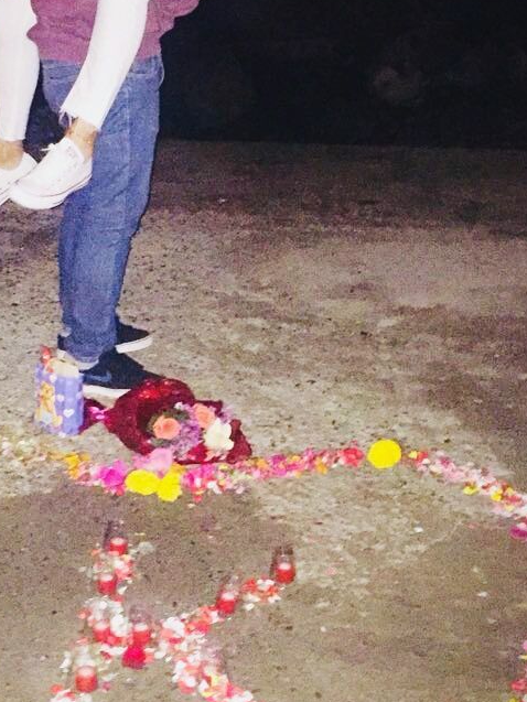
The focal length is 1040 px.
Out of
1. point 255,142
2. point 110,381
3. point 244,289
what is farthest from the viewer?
point 255,142

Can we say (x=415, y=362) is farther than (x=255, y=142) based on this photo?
No

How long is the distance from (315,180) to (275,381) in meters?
2.43

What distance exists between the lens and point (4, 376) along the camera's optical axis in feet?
12.5

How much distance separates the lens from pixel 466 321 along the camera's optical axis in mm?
4443

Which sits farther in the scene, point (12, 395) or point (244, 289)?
point (244, 289)

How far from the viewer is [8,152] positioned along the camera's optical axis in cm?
332

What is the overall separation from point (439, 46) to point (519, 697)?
711 centimetres

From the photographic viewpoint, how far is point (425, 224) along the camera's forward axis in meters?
5.47

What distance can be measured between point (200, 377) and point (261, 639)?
55.9 inches

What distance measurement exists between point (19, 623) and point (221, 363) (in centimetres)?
158

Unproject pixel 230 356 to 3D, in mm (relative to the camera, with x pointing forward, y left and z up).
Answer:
(4063, 129, -20)

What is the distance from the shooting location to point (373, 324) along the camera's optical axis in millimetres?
4368

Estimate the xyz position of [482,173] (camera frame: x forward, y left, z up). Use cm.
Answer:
(623, -130, 106)

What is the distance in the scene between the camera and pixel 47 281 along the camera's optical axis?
15.1 feet

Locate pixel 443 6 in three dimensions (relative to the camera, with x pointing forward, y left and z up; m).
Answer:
(10.65, -1.85, 3.56)

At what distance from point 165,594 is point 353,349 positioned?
1.65 metres

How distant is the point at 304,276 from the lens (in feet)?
15.7

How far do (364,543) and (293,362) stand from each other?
1.14 metres

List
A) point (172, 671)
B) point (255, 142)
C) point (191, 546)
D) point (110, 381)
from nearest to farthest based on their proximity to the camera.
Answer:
point (172, 671)
point (191, 546)
point (110, 381)
point (255, 142)

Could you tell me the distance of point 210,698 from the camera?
8.02ft

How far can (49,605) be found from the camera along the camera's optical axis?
2.70m

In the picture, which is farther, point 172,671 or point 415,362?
point 415,362
